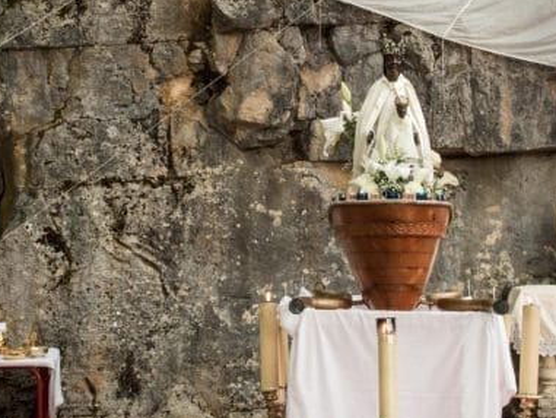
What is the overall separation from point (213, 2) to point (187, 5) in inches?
14.9

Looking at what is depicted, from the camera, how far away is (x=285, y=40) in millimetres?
10884

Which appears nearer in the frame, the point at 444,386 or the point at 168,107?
the point at 444,386

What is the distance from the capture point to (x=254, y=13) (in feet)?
35.6

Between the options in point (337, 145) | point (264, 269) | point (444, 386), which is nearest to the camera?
point (444, 386)

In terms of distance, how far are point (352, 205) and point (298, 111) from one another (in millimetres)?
5443

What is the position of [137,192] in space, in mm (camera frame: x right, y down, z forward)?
(-1139, -137, 10934)

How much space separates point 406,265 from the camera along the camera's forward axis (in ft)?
17.7

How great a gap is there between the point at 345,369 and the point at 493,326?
58cm

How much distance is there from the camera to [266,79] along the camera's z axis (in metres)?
10.8

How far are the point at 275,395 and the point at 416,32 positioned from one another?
19.8 feet

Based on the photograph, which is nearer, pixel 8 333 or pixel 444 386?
pixel 444 386

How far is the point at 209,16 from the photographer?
11.2m

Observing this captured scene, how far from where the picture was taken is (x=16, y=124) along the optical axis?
11123mm

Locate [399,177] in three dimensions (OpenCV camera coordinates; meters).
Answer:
(0.51, -0.13, 5.55)

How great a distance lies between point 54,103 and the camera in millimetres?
11127

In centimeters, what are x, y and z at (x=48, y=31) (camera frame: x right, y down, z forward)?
(-190, -147, 1118)

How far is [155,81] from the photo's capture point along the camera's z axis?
36.5 feet

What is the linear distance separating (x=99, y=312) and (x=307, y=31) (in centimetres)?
283

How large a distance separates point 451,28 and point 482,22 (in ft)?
0.82

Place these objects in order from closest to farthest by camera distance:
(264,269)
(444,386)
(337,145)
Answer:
(444,386) → (337,145) → (264,269)

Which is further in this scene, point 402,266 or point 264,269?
point 264,269

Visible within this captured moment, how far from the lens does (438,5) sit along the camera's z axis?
364 inches
